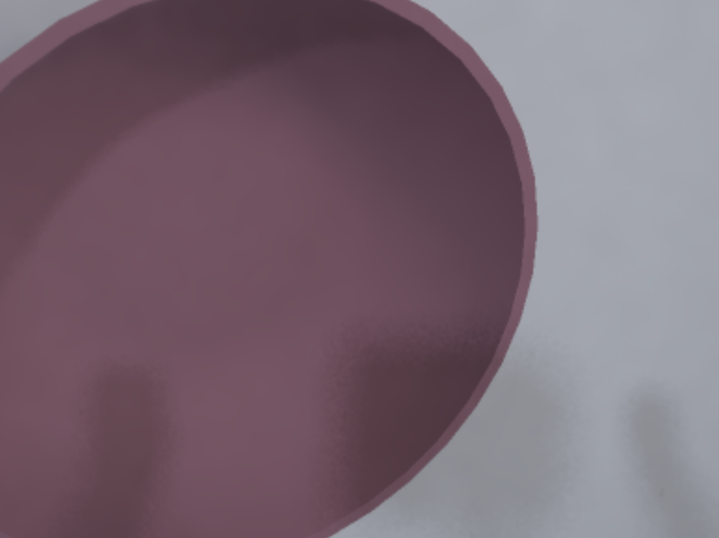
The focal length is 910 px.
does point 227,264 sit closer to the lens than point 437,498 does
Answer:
Yes
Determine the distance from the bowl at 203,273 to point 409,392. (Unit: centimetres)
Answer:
Approximately 5cm
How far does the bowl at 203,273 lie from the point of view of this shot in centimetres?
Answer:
Approximately 19cm
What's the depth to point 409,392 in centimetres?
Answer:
Approximately 21cm
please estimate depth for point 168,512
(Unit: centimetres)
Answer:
Approximately 19cm
